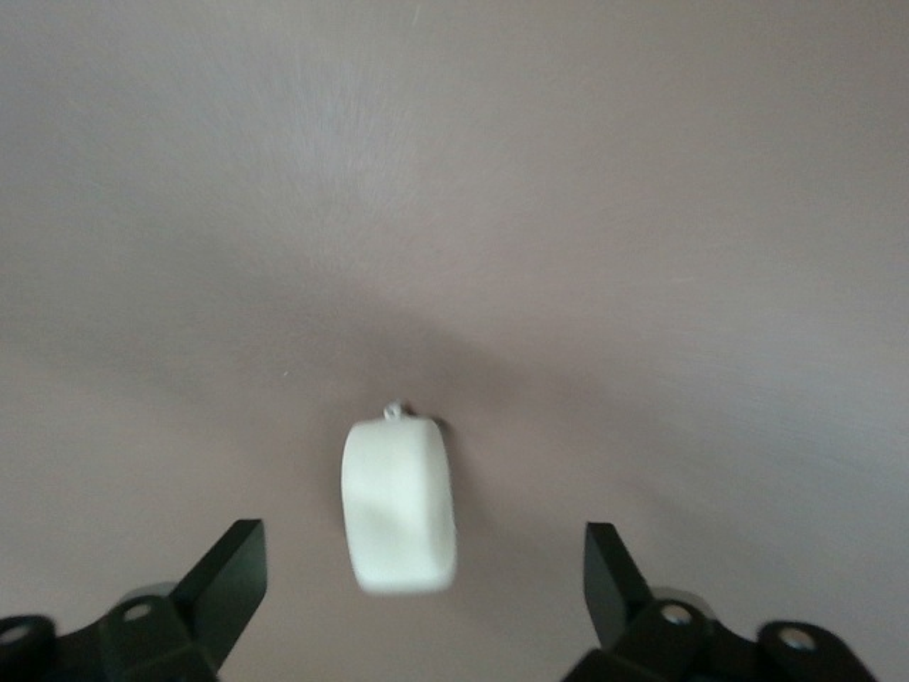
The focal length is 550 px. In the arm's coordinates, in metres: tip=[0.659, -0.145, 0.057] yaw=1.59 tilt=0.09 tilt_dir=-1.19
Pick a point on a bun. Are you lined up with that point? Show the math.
Bun: at (399, 505)
Spot straight below the gripper: (433, 525)
Error right in the image: about -0.011 m
Error up in the image: about 0.008 m
Image right, in the arm's axes = (cos(yaw), sin(yaw)) = (cos(1.59), sin(1.59)) = (-0.019, 1.000)
Image up, in the arm's axes = (-sin(yaw), cos(yaw)) = (-1.000, -0.019)
Move = error right * image right + error up * image up = -0.011 * (-0.019, 1.000) + 0.008 * (-1.000, -0.019) = (-0.008, -0.011) m
New position = tip + move = (0.659, -0.145) + (-0.008, -0.011) = (0.651, -0.156) m
Distance to move = sqrt((-0.008)^2 + (-0.011)^2) = 0.014 m
Lined up (within 0.02 m)? 0.014 < 0.02, so yes
